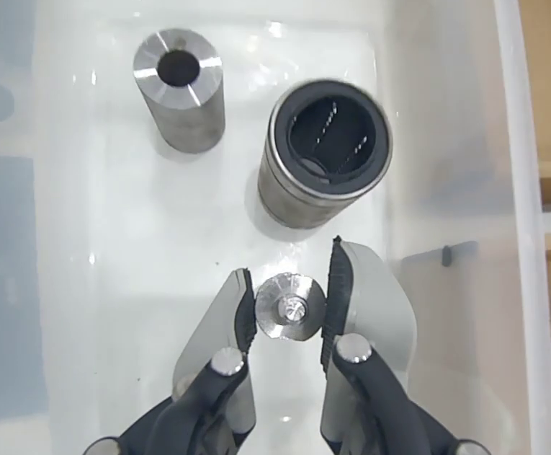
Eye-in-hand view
[request] Can you tell if the surface at column 431, row 171 is more than 10 centimeters away from the camera?
[reply] yes
[request] At what distance from the camera does the surface at column 197, row 108 appear?
[reply] 16.3 centimeters
[request] What's the length of the vector from the surface at column 117, row 319 to the surface at column 431, row 171?
[reply] 18.2 centimeters
